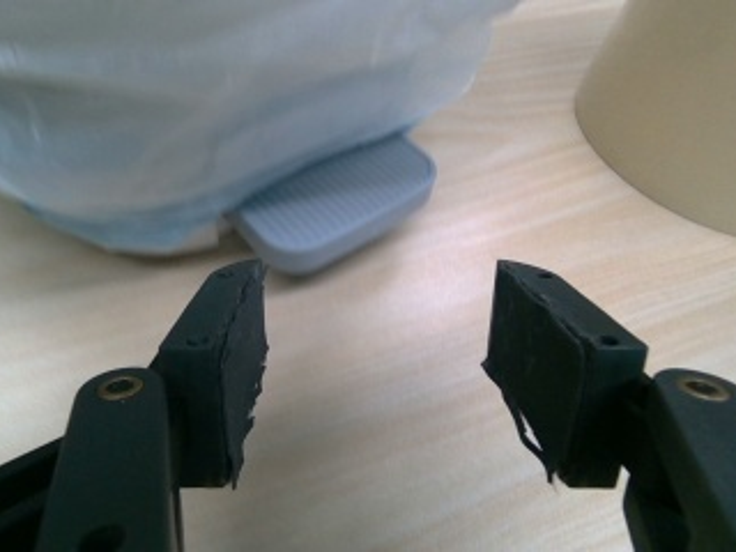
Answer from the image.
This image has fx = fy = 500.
Q1. Pick the nearer of the strainer bowl at (714, 113) and point (440, 479).
A1. point (440, 479)

Q2. Can you tell how far point (240, 445) is from the camera (cm)? A rough figure will do.
A2. 8 centimeters

Q3. What's the length of the vector from the strainer bowl at (714, 113) to point (433, 215) (cm)? A rough figure will do.
A3. 11 centimeters

Q4. I'm checking: point (67, 516) further than 10 centimeters from the camera?
A4. no

Q5. For this image, determine the depth of point (10, 180). Answer in cm. A rough figure will do.
A5. 12 centimeters

Q6. quick check: point (458, 445) or point (433, 215) closer to cam?
A6. point (458, 445)

